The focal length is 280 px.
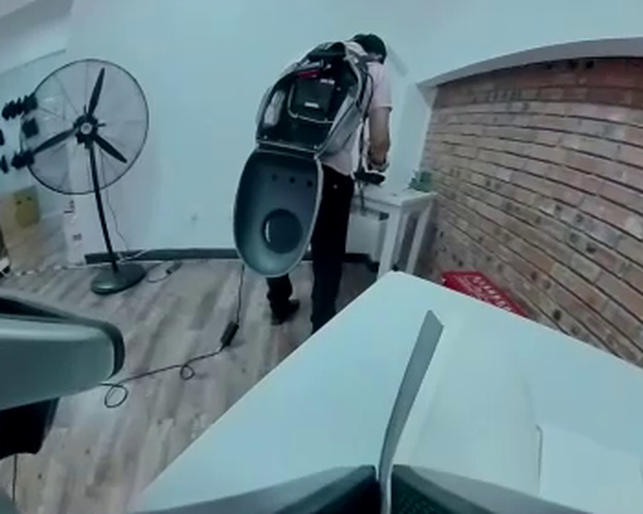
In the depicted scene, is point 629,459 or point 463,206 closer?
point 629,459

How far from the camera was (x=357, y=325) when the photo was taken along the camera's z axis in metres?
0.334

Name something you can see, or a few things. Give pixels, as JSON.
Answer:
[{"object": "cover", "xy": [406, 404]}]

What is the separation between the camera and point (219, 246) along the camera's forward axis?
2.312 metres

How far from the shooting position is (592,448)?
14.5cm

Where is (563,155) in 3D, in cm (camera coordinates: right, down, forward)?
(76.9, -40.0, 72.2)

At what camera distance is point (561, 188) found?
723mm

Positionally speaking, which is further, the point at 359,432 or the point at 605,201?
the point at 605,201

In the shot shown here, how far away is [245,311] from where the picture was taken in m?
1.677

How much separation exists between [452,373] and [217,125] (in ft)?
7.191

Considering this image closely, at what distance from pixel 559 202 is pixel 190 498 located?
1109 millimetres

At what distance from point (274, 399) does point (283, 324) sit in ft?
4.525

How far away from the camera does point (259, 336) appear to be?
4.789ft

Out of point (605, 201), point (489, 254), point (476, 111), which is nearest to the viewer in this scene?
point (605, 201)

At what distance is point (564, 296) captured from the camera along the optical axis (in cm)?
64.8

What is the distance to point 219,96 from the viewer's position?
189.0 cm

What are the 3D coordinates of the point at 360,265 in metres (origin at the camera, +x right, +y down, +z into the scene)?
(0.327, 0.063, 2.330)

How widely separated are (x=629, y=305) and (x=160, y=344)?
194.1cm
